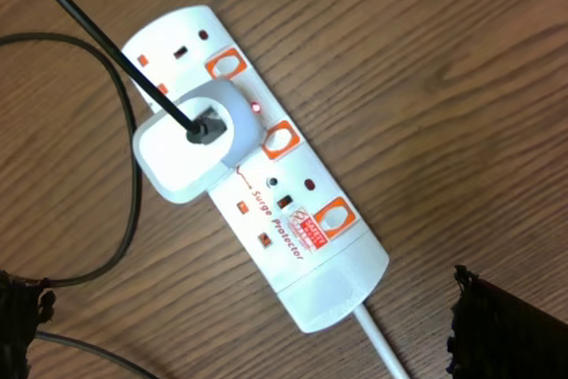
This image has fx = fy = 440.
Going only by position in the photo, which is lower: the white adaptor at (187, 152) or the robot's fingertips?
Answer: The robot's fingertips.
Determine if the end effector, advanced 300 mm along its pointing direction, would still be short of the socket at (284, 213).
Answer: Nope.
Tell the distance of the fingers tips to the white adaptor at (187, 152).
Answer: ~138 mm.
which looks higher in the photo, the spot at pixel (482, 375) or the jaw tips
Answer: The jaw tips.
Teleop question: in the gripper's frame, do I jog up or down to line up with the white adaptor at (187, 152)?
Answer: Down.
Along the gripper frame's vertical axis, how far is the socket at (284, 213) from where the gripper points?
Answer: 70 mm down.
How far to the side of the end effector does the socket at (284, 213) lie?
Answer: 20 mm to the right.
